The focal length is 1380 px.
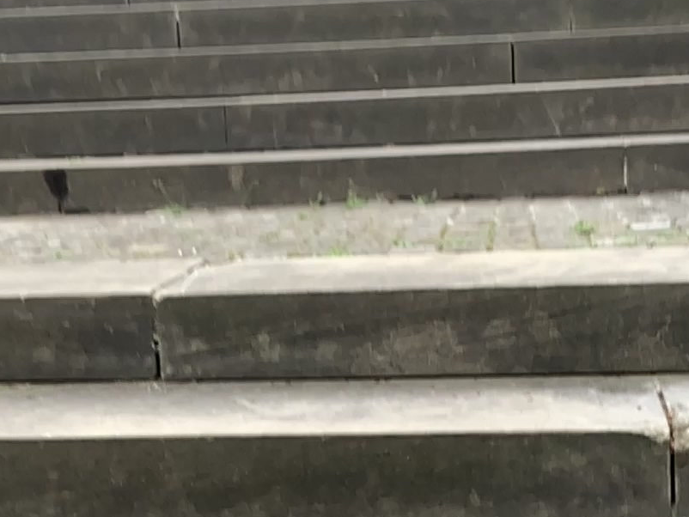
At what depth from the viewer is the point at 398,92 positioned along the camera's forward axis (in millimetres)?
4225

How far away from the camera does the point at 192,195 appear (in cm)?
386

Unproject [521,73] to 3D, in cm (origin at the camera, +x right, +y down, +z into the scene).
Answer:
(54, -57, 425)

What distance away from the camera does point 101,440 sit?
2061 mm

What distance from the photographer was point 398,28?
15.3 ft

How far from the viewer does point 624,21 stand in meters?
4.45

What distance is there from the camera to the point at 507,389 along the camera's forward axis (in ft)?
6.83

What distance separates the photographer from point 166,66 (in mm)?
4680

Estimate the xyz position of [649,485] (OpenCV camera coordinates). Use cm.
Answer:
(41, 30, 181)

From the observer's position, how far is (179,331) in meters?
2.21

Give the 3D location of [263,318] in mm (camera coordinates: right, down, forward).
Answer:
(-129, 95, 2185)

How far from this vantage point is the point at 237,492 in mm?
1883
